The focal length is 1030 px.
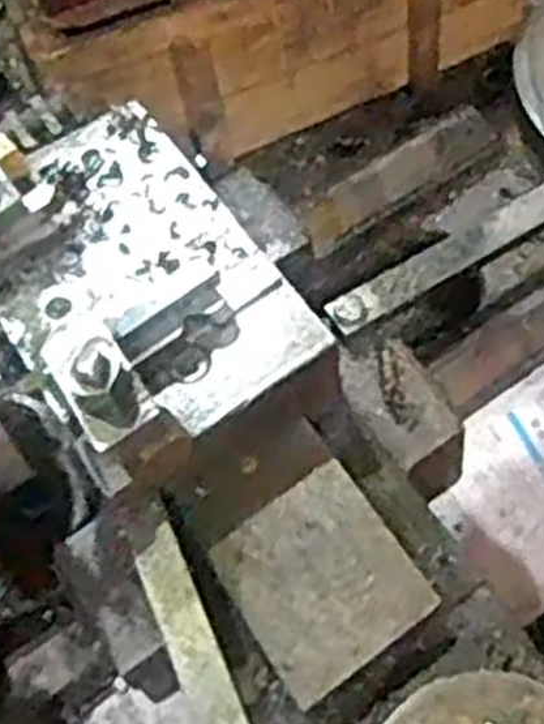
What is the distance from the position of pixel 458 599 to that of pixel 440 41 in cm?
46.2

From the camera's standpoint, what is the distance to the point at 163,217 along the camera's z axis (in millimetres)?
488

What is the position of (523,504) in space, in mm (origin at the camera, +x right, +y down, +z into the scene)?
(141, 77, 586)

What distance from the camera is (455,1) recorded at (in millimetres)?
716

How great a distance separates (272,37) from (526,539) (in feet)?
1.151

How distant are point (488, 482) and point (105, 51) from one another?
13.38 inches

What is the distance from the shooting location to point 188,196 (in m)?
0.491

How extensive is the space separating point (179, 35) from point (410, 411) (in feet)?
0.949

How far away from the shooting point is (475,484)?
0.586 metres

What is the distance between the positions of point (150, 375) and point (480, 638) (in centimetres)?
17.3

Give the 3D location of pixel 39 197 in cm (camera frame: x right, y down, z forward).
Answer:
(-10.6, -7.6, 47.5)

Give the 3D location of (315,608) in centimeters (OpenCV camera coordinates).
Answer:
(1.8, 9.6, 43.5)

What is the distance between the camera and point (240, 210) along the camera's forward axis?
557 millimetres

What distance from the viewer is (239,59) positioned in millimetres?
665

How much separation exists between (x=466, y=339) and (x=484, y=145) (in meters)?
0.139

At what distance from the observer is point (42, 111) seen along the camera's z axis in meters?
0.557

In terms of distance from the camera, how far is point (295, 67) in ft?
2.279

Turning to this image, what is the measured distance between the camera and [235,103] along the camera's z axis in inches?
27.37
